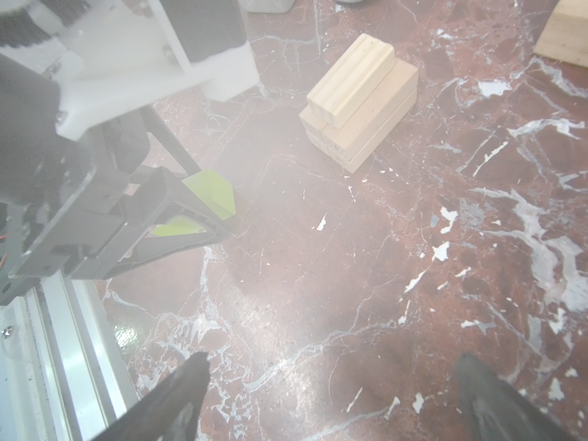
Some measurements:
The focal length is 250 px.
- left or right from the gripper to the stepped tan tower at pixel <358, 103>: Right.
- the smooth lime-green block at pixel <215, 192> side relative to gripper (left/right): Left.
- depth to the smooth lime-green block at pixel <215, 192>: 19.1 cm.
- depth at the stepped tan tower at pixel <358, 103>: 16.9 cm.
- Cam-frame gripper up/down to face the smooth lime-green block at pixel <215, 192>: Up.
